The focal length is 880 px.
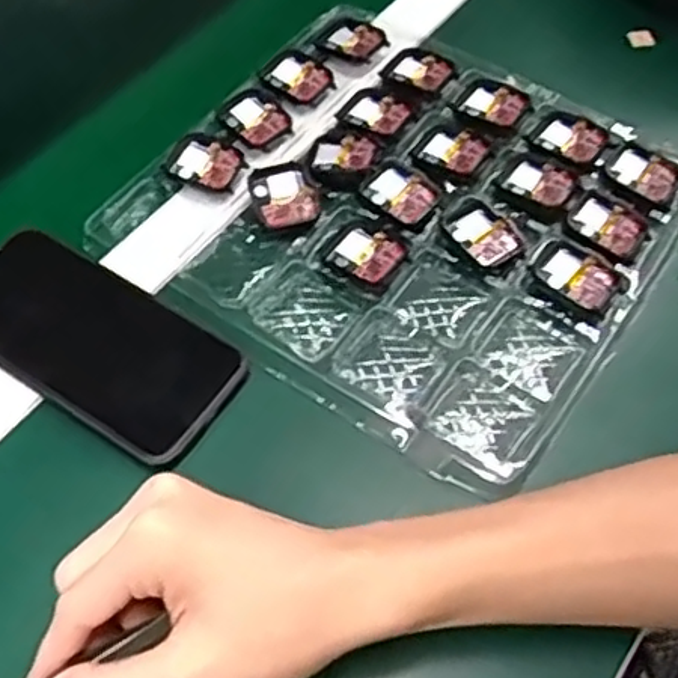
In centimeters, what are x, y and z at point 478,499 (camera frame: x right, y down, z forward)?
(6.6, 7.6, 42.6)

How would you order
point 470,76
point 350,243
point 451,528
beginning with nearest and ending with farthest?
point 451,528
point 350,243
point 470,76

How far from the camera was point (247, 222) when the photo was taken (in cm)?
51.2

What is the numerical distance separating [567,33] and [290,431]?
356 mm

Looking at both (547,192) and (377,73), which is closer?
(547,192)

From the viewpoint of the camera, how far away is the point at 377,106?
55.5cm

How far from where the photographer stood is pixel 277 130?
552 mm

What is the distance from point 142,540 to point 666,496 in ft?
0.74

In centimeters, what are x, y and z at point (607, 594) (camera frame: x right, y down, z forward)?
(11.0, 10.4, 36.9)

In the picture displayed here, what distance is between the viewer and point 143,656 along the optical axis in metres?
0.34

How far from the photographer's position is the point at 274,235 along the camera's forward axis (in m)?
0.51

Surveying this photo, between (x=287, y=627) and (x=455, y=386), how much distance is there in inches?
6.46

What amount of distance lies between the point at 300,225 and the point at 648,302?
0.20 m

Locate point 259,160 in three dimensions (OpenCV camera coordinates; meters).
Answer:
(-0.048, -0.110, 0.534)

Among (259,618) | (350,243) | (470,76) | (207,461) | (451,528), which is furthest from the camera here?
(470,76)

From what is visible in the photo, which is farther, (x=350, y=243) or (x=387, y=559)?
(x=350, y=243)

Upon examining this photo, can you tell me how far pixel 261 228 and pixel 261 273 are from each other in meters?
0.03

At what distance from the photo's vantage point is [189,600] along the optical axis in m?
0.34

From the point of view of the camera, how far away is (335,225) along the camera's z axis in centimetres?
51.0

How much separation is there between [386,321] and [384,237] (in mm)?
51

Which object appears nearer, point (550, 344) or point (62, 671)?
point (62, 671)

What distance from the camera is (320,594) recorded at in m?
0.35

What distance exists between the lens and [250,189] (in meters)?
0.52
